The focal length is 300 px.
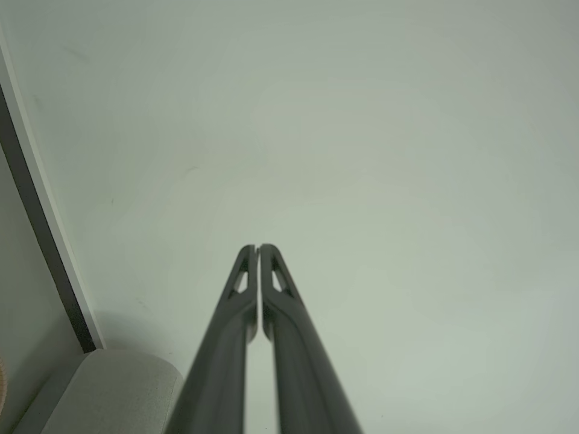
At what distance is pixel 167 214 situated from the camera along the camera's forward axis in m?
0.613

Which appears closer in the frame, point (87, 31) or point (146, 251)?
point (87, 31)

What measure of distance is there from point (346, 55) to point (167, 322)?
74.1 centimetres

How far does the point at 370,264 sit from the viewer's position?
0.725 meters

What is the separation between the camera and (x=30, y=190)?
21.58 inches

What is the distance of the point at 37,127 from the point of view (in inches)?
19.88

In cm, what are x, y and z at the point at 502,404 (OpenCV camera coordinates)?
(69.8, 61.6, 99.0)

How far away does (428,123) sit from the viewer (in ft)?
1.935

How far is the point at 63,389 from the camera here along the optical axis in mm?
538

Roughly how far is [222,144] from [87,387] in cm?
58.2

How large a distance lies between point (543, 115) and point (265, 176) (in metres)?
0.538

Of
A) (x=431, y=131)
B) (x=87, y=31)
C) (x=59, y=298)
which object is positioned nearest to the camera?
(x=87, y=31)

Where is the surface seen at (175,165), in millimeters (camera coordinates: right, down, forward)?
(-225, -104, 568)

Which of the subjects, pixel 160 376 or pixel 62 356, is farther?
pixel 62 356

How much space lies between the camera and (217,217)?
628 millimetres

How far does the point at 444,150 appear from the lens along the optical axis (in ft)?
2.024

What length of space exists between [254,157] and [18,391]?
2.320ft

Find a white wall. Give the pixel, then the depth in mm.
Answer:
(348, 151), 597 mm
